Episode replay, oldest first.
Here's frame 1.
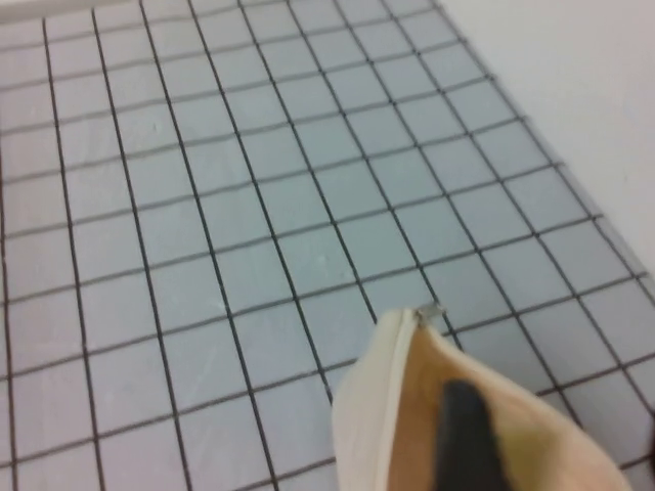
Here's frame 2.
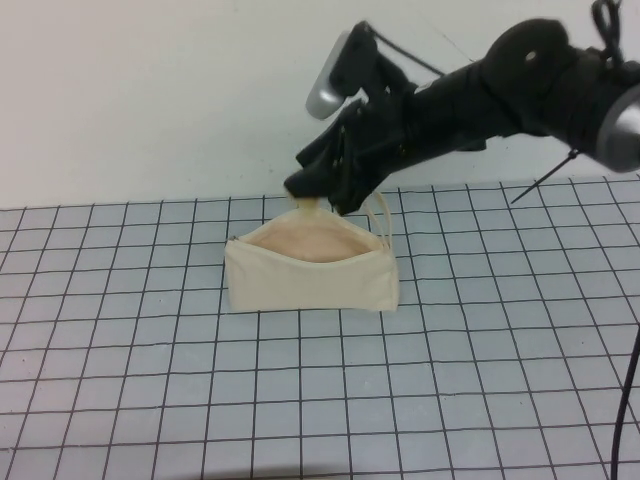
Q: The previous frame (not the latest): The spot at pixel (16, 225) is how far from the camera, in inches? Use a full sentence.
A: The camera sees the spot at pixel (16, 225) at a depth of 17.8 inches.
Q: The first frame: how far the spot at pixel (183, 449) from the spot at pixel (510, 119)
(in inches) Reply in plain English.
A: Straight-line distance, the spot at pixel (183, 449) to the spot at pixel (510, 119): 14.6 inches.
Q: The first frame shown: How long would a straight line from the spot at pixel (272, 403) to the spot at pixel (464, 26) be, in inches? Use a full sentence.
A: The estimated distance from the spot at pixel (464, 26) to the spot at pixel (272, 403) is 15.5 inches.
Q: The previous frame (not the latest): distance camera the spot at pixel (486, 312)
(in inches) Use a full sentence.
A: The spot at pixel (486, 312) is at a depth of 16.7 inches.
